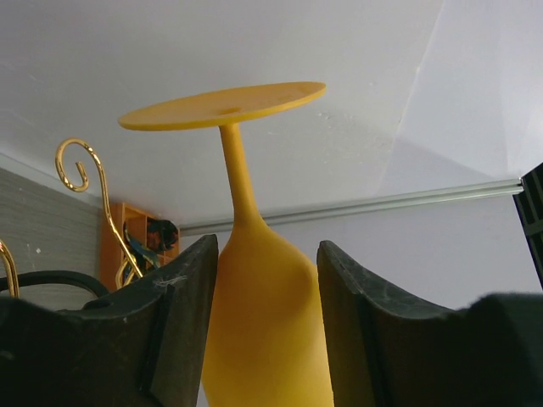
Q1. Say the depth of pixel (409, 146).
A1. 590 mm

Q2. Say the depth of pixel (518, 176).
A2. 803 mm

Q3. Say the depth of pixel (181, 73).
A3. 366 mm

Q4. Say the depth of pixel (303, 24).
A4. 320 mm

Q5. Say the depth of pixel (267, 363).
A5. 128 mm

